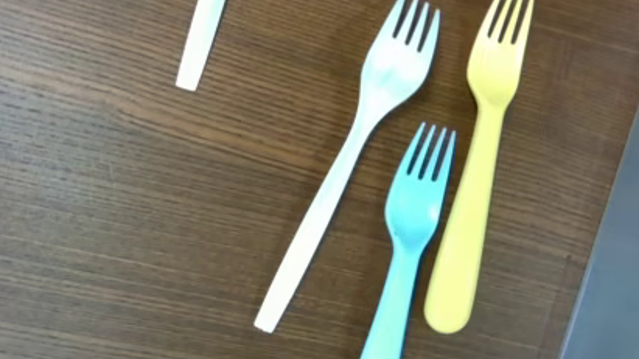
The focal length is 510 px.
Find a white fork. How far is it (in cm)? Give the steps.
Pixel: (400, 56)
Edge pixels: (264, 330), (427, 5)
Span in pixels = √((427 - 264)² + (330 - 5)²) = 364 px
Real span ≈ 16.5 cm
Depth = focal length × real span / span in pixels = 510 × 16.5 / 364 = 23.1 cm
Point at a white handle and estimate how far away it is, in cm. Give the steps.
Pixel: (316, 219)
Edge pixels: (262, 328), (365, 123)
Span in pixels = √((365 - 262)² + (328 - 123)²) = 229 px
Real span ≈ 10.2 cm
Depth = focal length × real span / span in pixels = 510 × 10.2 / 229 = 22.7 cm
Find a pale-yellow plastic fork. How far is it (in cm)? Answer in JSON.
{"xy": [499, 45], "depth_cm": 23.3}
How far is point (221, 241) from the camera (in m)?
0.222
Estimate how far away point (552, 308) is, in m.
0.240
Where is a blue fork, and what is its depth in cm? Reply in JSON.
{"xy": [417, 195], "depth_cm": 22.8}
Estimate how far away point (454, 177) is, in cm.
23.4
